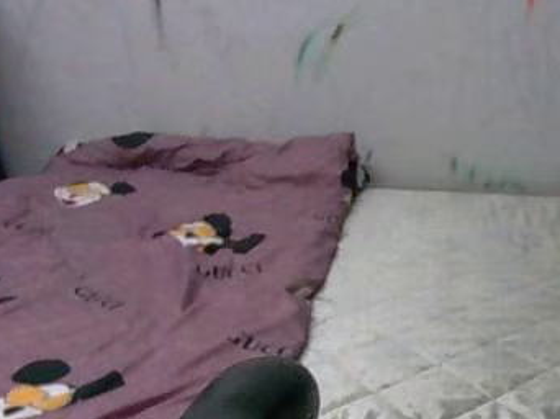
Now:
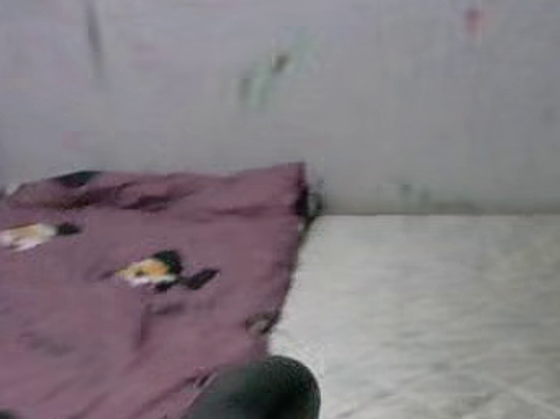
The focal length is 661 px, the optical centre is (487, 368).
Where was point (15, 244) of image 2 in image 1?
[71, 200]
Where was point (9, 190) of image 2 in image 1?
[67, 148]
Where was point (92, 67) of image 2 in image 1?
[153, 30]
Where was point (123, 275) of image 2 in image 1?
[174, 236]
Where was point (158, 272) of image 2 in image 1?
[207, 234]
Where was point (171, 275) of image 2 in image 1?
[219, 238]
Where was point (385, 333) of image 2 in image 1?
[428, 306]
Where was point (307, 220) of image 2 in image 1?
[354, 191]
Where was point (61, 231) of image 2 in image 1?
[115, 190]
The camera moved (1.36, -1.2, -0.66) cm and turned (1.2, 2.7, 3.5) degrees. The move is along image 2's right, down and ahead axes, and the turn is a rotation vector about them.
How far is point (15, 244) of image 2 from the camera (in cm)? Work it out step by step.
Same point in image 1: (71, 200)
Lens distortion: small
Without the rotation = (71, 200) rotated by (-1.2, -2.7, -3.5) degrees = (19, 237)
Parallax in y = 237 - 244 = -7 px, too small to triangulate
Depth ≈ 117.0 cm
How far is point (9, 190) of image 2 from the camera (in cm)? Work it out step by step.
Same point in image 1: (67, 148)
Lens distortion: too large to triangulate
Depth ≈ 134.9 cm
